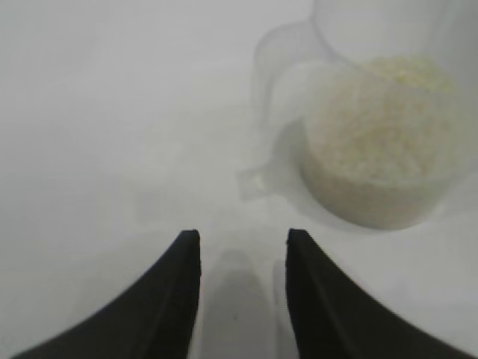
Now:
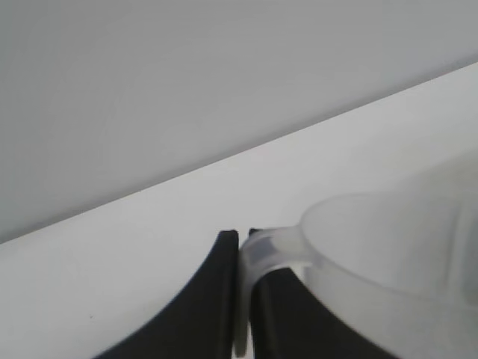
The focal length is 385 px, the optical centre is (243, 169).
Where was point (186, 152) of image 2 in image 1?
out of view
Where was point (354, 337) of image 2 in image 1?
on the gripper
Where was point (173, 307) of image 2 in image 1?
on the gripper
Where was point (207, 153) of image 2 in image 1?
out of view
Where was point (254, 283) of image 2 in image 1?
on the gripper
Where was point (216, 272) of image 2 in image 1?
on the gripper
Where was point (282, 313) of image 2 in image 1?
on the gripper
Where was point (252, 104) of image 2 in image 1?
out of view
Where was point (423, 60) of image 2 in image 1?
out of view
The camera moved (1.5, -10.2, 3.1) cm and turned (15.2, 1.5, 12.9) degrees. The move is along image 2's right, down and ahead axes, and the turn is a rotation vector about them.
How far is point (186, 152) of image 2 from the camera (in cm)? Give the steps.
Match in image 1: out of view, so can't triangulate
Depth by eye ≈ 40.3 cm
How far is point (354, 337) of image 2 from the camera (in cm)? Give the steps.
Match in image 1: it moves with the camera, so can't triangulate
Depth by eye ≈ 6.8 cm
